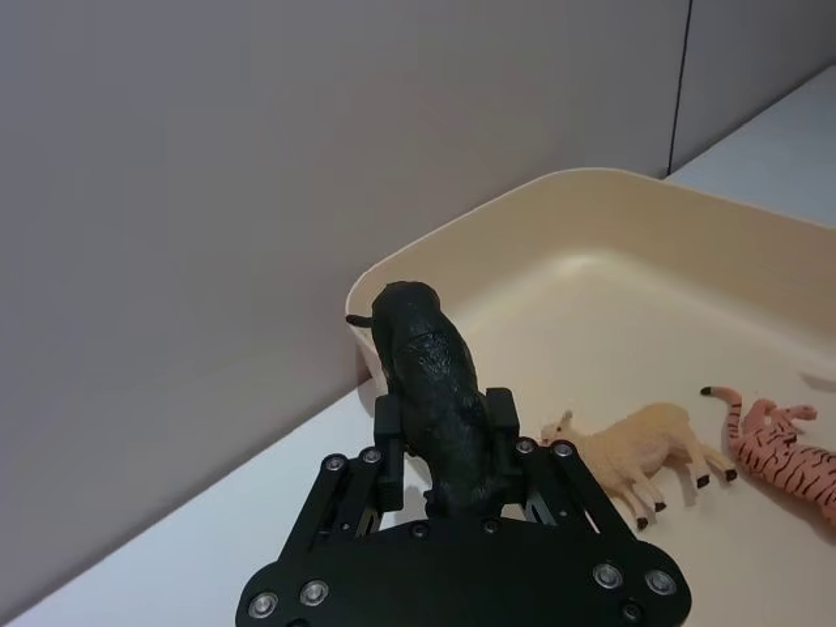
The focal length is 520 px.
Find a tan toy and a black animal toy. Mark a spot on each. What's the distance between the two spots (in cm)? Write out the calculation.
Tan toy: at (648, 443), depth: about 26.5 cm
Black animal toy: at (429, 371), depth: about 16.6 cm
Offset across the image: about 12.5 cm
Depth offset = 26.5 - 16.6 = 9.9 cm
Distance = sqrt(offset across the image^2 + depth offset^2) = sqrt(12.5^2 + 9.9^2) = 15.9 cm
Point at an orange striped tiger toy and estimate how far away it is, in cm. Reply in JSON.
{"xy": [784, 443], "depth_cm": 25.5}
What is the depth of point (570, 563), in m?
0.108
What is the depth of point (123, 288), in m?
0.245
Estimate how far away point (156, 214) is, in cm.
24.1
